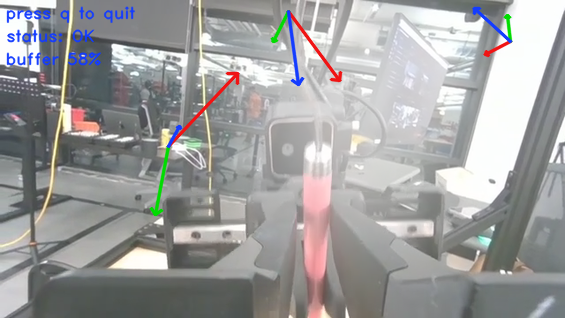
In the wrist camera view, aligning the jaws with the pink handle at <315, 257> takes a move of 2 mm to the right and 17 mm down.
